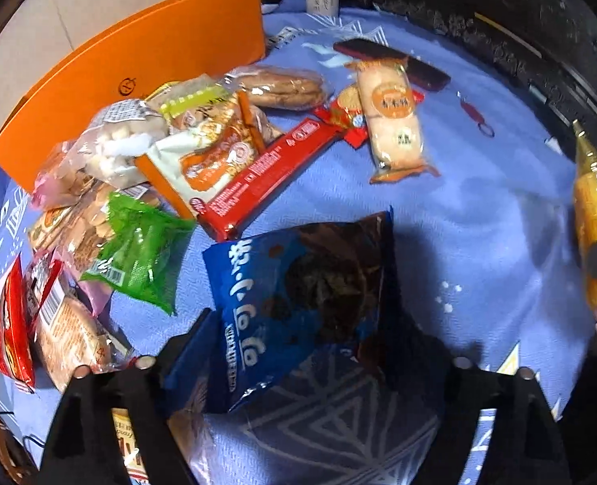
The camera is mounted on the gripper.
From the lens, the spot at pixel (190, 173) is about 13.5 cm away.
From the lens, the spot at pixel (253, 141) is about 16.0 cm away.
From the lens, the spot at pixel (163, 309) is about 12.2 cm away.
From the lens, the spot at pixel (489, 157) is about 18.0 cm away.
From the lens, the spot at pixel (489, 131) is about 20.0 cm away.
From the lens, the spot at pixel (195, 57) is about 19.7 cm away.
